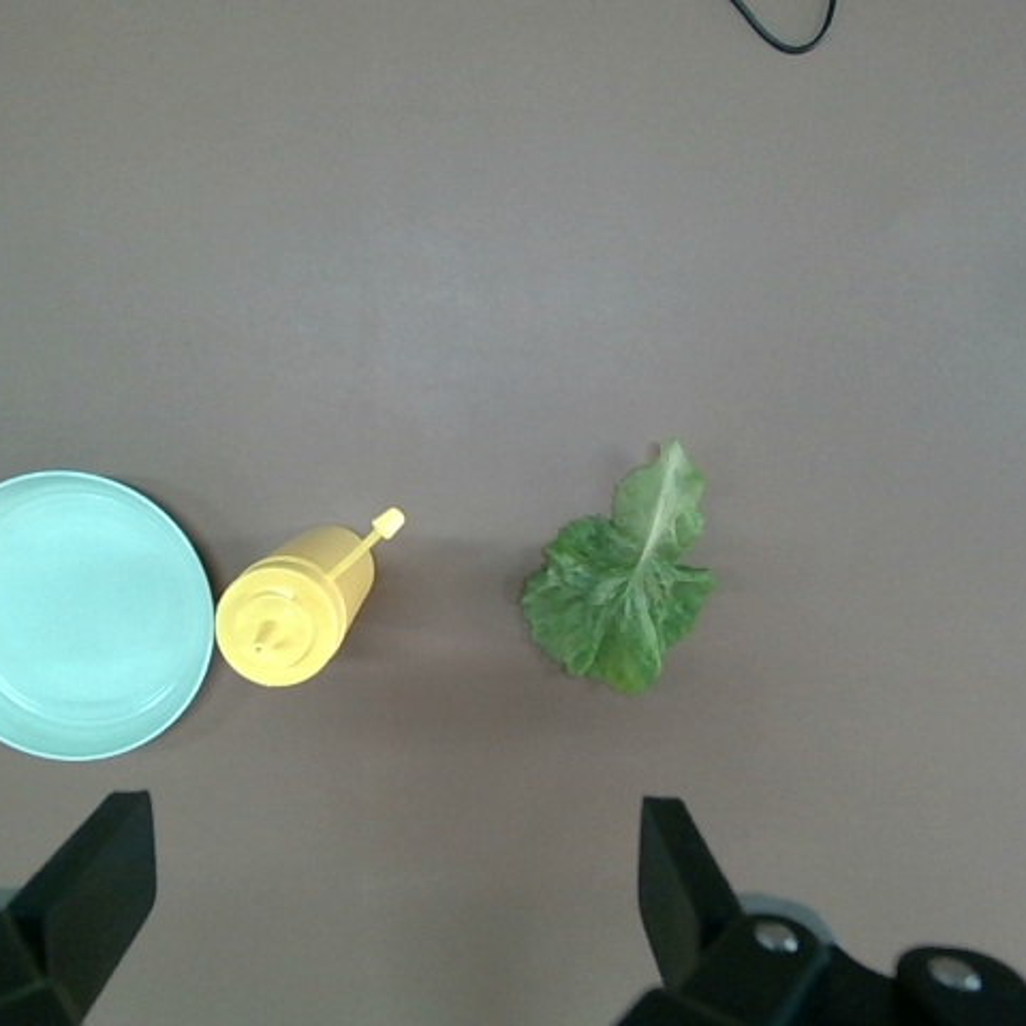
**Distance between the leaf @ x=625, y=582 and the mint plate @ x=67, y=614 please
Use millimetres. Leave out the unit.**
384

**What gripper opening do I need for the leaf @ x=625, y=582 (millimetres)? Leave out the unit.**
109

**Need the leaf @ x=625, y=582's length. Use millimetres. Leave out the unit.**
163

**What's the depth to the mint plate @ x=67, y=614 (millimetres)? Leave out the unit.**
570

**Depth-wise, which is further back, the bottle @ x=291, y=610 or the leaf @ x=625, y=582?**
leaf

